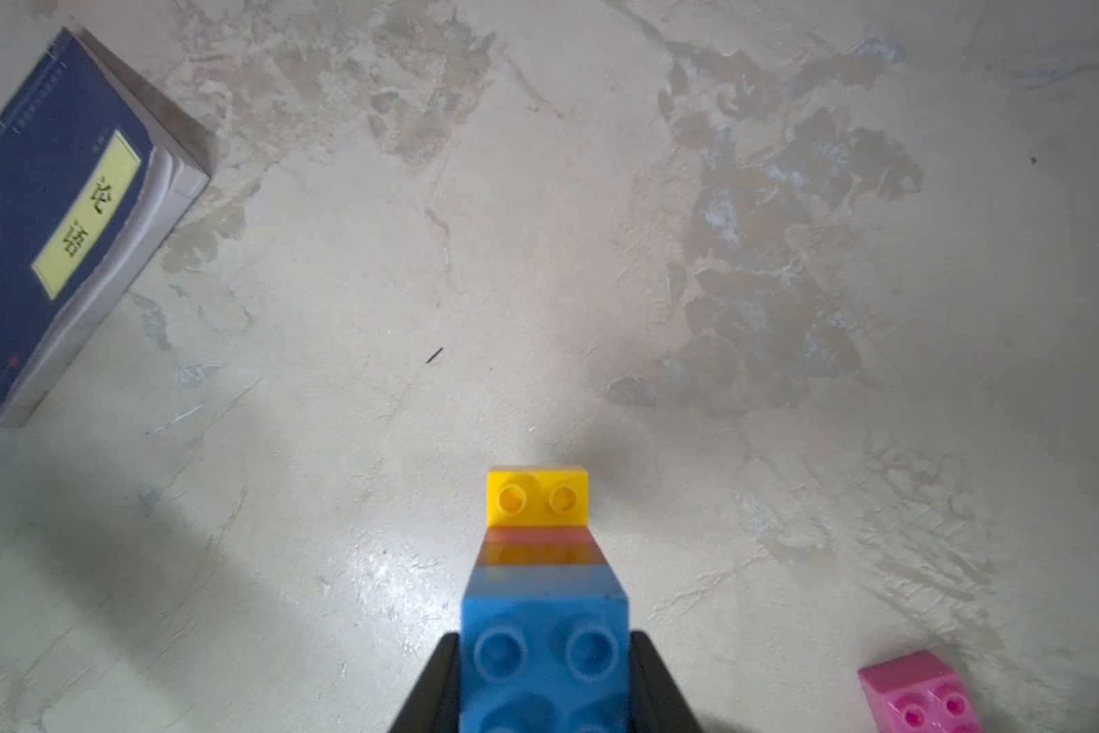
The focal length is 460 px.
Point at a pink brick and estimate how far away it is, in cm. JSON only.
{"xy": [927, 722], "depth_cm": 18.6}
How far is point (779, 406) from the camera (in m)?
0.221
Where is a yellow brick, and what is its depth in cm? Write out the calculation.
Pixel: (535, 497)
Edges: (487, 497), (587, 497)
Apparent size = 587 - 487 = 100 px
Actual size ~ 3.2 cm
Distance = focal length * actual size / apparent size = 460 * 3.2 / 100 = 14.7 cm
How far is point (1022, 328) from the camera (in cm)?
20.8
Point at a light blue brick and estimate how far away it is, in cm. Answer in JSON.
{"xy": [544, 627], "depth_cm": 8.8}
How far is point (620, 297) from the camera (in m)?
0.235
